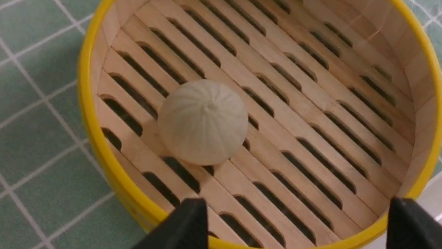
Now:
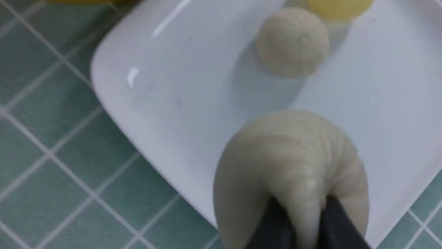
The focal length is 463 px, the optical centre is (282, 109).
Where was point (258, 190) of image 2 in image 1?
moved
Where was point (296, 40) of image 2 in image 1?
out of view
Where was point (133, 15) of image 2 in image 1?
out of view
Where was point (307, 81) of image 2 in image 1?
out of view
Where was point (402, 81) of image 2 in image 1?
out of view
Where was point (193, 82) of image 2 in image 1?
out of view
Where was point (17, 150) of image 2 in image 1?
out of view
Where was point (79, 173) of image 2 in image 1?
out of view
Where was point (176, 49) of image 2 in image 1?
out of view
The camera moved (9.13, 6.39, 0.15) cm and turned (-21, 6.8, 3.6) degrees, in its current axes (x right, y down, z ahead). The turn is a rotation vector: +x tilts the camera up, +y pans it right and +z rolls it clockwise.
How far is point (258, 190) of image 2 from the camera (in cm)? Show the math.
Match in image 1: it moved, so can't triangulate
Estimated depth: about 11.5 cm
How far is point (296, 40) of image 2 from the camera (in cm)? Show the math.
Match in image 1: out of view, so can't triangulate
Estimated depth: about 29.4 cm
